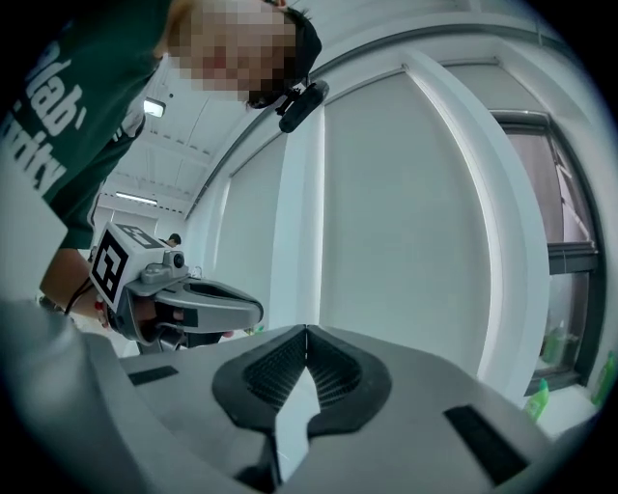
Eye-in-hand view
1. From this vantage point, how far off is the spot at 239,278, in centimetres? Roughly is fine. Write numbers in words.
one hundred twenty-six centimetres
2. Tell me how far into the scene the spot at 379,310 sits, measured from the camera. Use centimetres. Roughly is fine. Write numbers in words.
fifty-five centimetres
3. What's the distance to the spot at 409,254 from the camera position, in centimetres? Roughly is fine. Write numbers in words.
fifty-one centimetres
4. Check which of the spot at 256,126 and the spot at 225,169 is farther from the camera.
the spot at 225,169
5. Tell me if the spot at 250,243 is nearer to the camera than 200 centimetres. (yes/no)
yes
